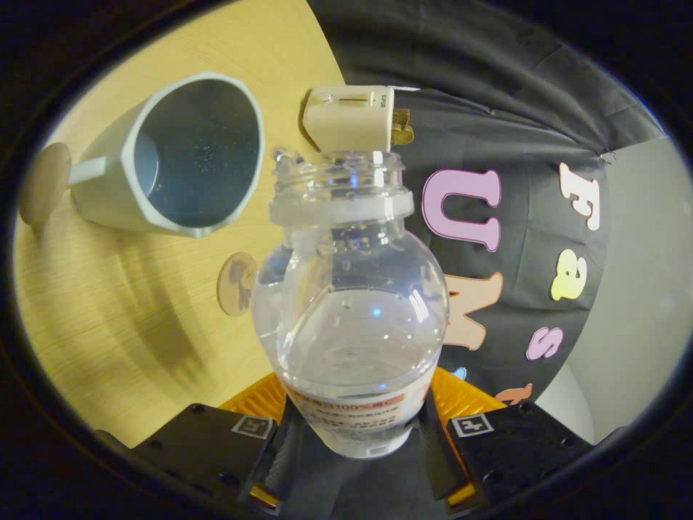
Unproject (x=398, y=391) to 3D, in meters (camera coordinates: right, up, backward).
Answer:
(0.016, -0.048, -0.064)

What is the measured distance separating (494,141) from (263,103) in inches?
32.95

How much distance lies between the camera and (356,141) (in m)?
0.392

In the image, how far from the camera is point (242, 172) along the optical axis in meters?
0.090

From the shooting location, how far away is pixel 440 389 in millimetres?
94

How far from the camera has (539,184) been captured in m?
0.661

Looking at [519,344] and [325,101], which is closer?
[325,101]

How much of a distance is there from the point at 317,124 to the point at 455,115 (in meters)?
0.676

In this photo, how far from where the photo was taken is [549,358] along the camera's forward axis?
751 millimetres

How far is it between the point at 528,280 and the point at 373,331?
37.67 inches

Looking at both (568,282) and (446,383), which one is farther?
(568,282)

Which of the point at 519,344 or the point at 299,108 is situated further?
the point at 519,344

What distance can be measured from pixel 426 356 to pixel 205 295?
229mm

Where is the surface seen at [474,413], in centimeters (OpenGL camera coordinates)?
(5.2, -7.4, -6.8)

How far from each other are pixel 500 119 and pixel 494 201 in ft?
1.440

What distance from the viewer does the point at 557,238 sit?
2.221 ft

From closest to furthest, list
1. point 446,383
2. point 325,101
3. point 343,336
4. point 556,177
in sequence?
point 343,336
point 446,383
point 325,101
point 556,177

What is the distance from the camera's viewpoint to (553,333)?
733mm

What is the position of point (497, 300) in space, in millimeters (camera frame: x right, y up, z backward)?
(563, -172, -745)

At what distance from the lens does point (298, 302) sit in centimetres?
6.6

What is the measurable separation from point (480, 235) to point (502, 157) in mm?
378

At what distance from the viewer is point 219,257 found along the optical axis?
0.239 meters

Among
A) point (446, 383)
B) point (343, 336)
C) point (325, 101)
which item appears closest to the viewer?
point (343, 336)
